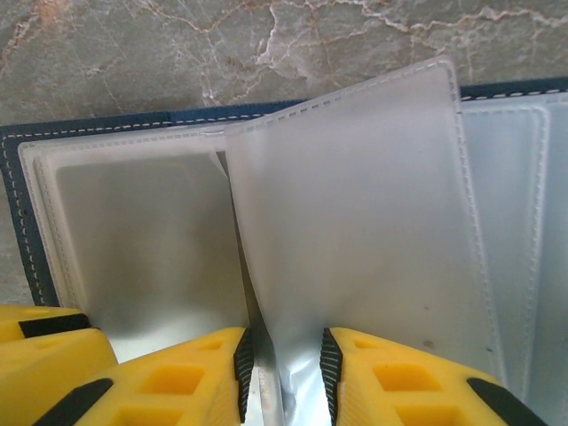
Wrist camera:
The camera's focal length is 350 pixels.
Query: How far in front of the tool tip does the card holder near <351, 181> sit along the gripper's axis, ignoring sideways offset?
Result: 0.3 inches.
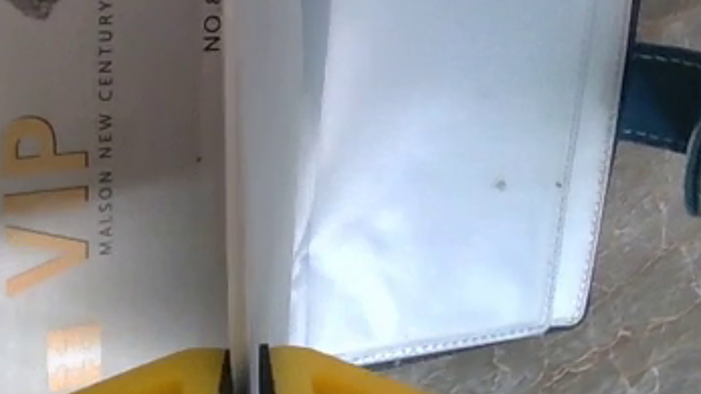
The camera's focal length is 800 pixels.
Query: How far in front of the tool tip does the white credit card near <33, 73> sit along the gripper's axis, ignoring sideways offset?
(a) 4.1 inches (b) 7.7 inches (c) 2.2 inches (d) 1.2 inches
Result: d
